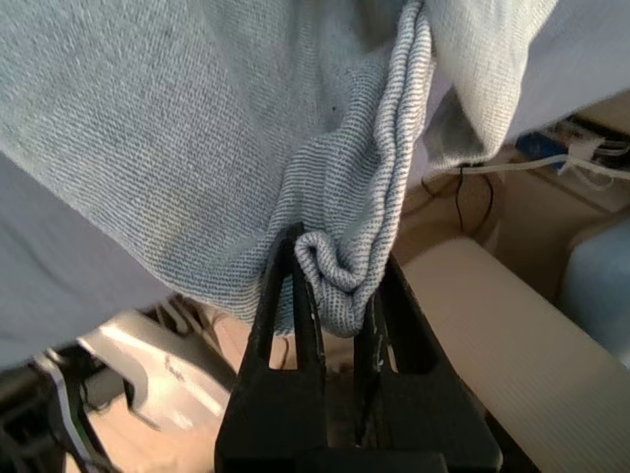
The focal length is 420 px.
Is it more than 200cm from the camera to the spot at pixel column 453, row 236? no
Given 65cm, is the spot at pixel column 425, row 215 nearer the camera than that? no
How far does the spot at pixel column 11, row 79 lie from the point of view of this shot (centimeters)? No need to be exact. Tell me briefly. It's roughly 12cm from the lens.
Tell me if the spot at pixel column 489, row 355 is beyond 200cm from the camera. no
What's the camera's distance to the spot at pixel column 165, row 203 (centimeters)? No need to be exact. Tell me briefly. Looks like 14cm.
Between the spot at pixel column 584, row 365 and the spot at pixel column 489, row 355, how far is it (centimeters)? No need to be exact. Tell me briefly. Approximately 17cm.
